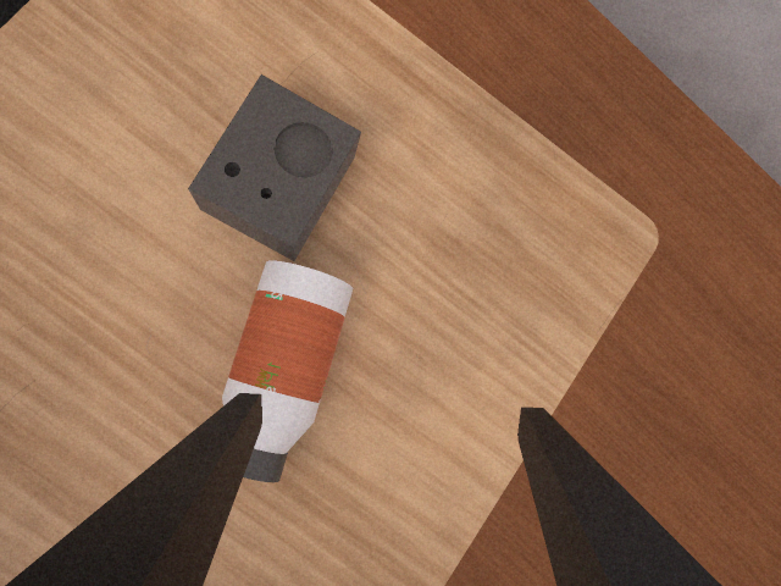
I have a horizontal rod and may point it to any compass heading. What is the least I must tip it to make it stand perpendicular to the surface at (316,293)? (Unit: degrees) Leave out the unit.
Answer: 75
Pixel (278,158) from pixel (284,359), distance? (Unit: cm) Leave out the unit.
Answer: 10.0
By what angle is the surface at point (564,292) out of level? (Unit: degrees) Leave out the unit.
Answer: 0
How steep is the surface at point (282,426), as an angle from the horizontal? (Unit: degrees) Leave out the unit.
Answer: 36
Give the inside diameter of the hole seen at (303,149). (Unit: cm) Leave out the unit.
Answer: 2.8
